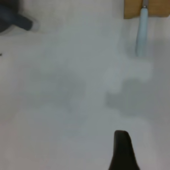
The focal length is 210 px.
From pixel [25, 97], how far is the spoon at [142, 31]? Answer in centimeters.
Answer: 21.5
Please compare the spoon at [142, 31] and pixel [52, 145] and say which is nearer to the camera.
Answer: spoon at [142, 31]
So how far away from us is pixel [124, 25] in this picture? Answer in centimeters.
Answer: 33.6
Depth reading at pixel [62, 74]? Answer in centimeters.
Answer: 35.6
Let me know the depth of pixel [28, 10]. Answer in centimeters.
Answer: 35.6
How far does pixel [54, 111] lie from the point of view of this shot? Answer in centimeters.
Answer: 36.2
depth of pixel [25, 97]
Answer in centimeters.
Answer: 36.8
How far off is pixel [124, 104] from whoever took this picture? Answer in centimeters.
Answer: 34.5
